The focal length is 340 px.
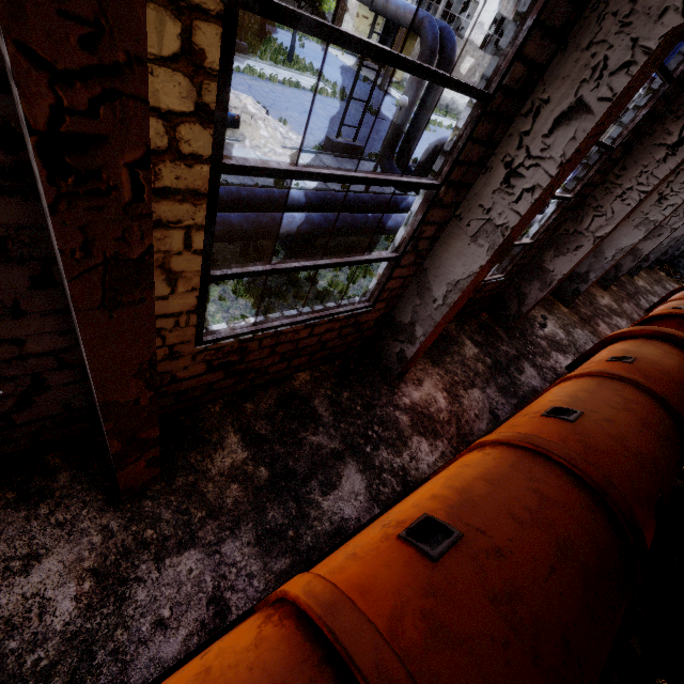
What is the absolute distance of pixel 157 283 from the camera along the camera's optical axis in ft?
9.78

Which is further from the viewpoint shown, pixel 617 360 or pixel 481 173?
pixel 617 360

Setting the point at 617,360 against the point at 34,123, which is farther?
the point at 617,360

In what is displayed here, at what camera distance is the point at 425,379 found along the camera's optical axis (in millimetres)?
7059

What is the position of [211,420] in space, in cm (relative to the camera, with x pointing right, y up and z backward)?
(-186, -112, -486)

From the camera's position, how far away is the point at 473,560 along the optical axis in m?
2.70

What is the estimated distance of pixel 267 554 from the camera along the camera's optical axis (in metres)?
4.05

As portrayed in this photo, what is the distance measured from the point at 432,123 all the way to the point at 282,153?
20896 mm

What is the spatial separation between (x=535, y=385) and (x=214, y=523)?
761 cm

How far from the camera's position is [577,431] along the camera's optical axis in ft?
14.2

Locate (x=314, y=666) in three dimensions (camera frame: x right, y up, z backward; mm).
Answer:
(-164, -1956, -2062)

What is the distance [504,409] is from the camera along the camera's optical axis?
7.45 m

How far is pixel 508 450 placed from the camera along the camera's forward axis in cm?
405

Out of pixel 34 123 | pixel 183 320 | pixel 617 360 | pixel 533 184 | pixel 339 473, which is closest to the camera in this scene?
pixel 34 123

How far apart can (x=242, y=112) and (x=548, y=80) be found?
11.8 metres

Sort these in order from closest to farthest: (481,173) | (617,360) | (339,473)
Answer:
(481,173) < (339,473) < (617,360)

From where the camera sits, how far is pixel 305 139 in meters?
15.1

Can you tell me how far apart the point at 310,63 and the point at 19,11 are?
31081 mm

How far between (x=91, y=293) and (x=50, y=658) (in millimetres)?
3454

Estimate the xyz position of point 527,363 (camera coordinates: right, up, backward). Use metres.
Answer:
(4.79, -0.57, -8.83)

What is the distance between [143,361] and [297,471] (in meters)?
3.04

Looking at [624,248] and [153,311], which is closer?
[153,311]

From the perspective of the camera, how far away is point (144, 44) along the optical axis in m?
1.23
